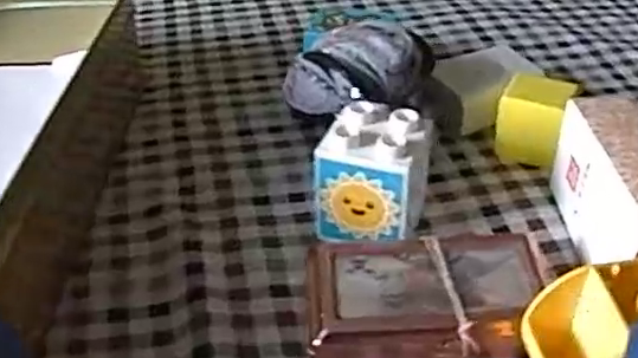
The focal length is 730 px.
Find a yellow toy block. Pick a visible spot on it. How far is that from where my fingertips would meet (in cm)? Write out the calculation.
Where the fingertips would meet: pixel (320, 296), depth ≈ 13.1 cm
Yellow toy block: pixel (530, 108), depth ≈ 27.7 cm
Forward = object depth - fingertip depth = 27.7 - 13.1 = 14.6 cm
Right of the fingertips ≈ 8.2 cm
Down from the fingertips ≈ -3.5 cm
Distance = √(forward² + right² + down²) = √(14.6² + 8.2² + (-3.5)²) = 17.1 cm
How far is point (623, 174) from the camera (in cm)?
21.2
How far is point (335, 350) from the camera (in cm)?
19.5
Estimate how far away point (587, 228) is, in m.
0.23
